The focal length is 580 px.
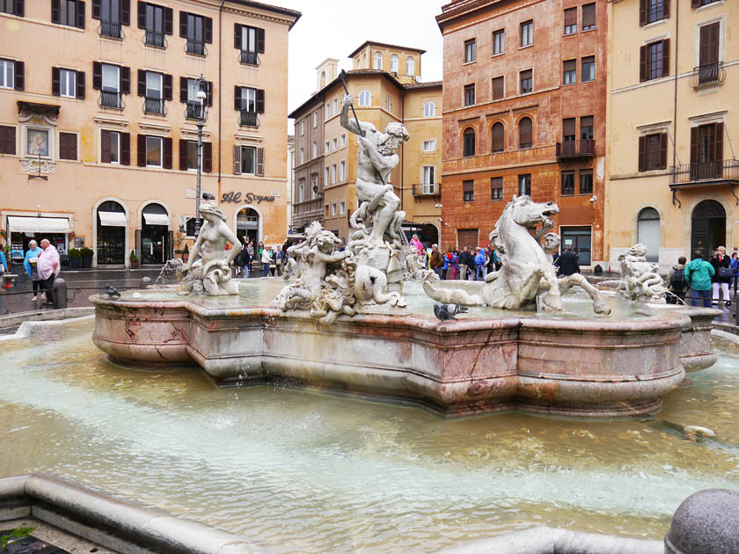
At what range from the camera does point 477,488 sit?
3.34m

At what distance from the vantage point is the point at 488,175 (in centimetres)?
3694

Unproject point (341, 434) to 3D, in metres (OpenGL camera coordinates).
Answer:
(-0.20, -1.15, -4.25)

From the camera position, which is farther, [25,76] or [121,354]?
[25,76]

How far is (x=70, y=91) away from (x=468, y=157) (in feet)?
77.7

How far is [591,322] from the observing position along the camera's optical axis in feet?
14.9

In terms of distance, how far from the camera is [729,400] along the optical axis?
5238 millimetres

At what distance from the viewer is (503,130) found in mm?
36375

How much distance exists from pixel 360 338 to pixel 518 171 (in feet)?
107

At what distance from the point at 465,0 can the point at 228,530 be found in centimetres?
4057

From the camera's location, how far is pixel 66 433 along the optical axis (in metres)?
4.28

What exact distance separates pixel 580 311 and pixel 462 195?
33.6m

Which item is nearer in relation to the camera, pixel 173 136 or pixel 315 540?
pixel 315 540

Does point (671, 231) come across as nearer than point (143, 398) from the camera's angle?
No

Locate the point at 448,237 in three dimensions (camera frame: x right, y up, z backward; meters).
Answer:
(5.34, 2.65, -39.47)

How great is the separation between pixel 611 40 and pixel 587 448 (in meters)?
33.2

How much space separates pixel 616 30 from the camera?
3153 cm

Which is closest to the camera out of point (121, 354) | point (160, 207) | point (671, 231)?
point (121, 354)

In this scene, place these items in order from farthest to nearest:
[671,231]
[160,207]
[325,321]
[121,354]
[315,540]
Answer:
1. [160,207]
2. [671,231]
3. [121,354]
4. [325,321]
5. [315,540]

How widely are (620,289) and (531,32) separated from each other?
31.3 m

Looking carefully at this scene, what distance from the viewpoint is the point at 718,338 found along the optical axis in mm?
8812

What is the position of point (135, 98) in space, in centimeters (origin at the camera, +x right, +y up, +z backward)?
(-1333, 1013, -3312)

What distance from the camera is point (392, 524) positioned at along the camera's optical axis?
2916mm
